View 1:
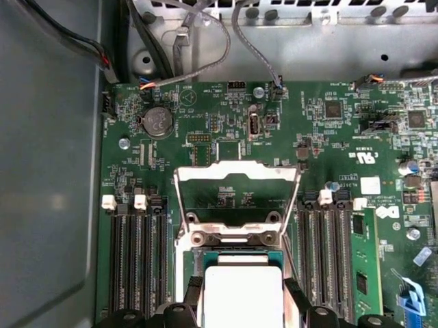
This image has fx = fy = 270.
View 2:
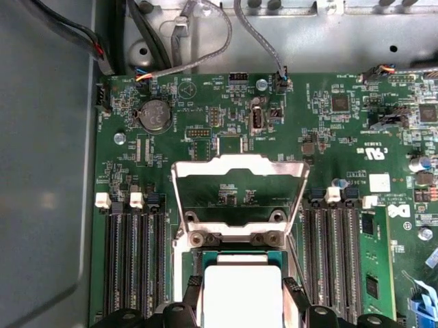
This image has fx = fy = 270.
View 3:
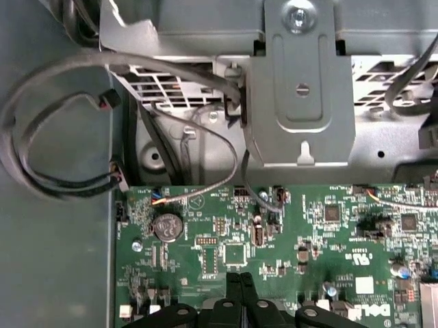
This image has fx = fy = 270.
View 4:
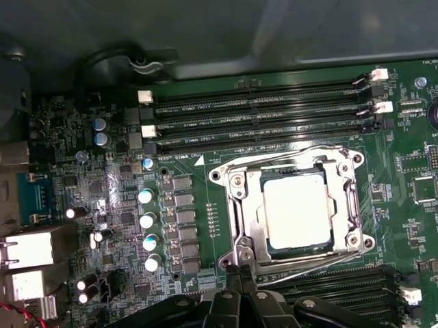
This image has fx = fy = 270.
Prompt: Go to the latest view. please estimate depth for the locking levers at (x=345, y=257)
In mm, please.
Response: 173

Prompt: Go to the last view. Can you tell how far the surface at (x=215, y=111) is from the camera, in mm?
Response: 172

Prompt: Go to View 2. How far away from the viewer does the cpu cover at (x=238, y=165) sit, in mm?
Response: 118

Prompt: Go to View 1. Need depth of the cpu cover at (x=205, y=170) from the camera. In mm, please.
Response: 129

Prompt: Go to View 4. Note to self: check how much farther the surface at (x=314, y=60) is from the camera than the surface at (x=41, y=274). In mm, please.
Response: 31

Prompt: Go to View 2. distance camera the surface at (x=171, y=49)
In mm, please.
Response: 201

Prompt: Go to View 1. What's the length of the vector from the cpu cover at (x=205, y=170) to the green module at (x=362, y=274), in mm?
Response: 115

